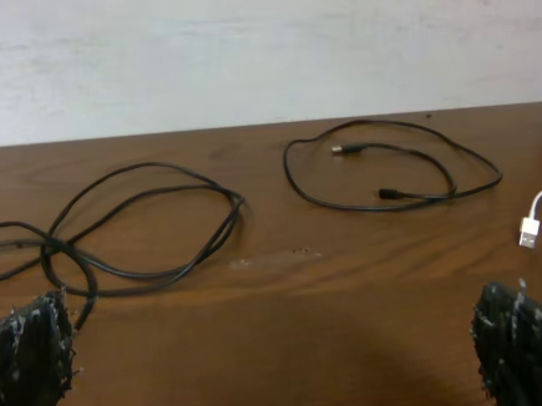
Q1. Tell me if the plug near column 530, row 227 is further right than the fingers.
A1. yes

Q2. Given the gripper's current pointing direction, how far ahead of the fingertips is the plug near column 530, row 227?
A2. About 24.0 cm along the axis.

